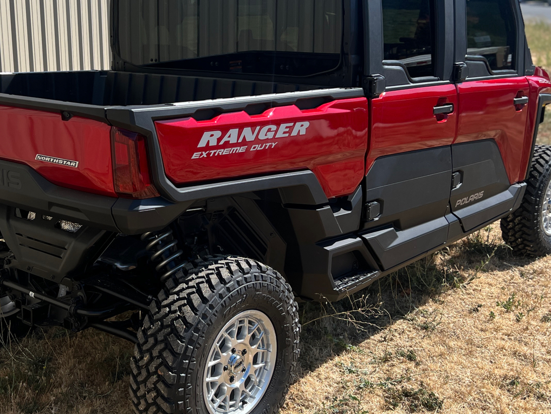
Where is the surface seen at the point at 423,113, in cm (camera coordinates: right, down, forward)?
(79, -50, 394)

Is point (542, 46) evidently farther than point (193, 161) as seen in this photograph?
Yes

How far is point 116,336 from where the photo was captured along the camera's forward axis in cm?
346

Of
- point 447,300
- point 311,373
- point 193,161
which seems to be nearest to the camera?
point 193,161

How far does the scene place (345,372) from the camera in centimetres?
394

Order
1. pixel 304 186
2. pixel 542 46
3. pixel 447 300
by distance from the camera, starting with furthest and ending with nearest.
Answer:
pixel 542 46
pixel 447 300
pixel 304 186

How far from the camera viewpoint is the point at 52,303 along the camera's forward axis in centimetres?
328

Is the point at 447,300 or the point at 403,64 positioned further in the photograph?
the point at 447,300

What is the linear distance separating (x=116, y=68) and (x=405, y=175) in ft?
6.33

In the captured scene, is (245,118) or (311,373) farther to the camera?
(311,373)

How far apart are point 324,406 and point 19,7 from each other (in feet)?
17.2

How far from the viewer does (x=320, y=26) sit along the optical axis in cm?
367

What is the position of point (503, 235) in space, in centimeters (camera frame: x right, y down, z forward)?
(174, 22, 571)

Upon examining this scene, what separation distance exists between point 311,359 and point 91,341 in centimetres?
126

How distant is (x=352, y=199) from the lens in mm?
3654

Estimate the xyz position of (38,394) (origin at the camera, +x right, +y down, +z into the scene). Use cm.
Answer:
(-119, 94, 355)

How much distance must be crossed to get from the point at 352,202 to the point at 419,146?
2.05 ft

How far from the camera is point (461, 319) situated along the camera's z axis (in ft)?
15.3

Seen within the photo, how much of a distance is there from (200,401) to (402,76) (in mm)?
1982

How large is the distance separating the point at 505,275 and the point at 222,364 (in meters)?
3.02

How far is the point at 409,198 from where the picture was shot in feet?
13.3

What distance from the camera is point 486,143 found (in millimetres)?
4686

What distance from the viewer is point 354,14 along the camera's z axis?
3.50 meters
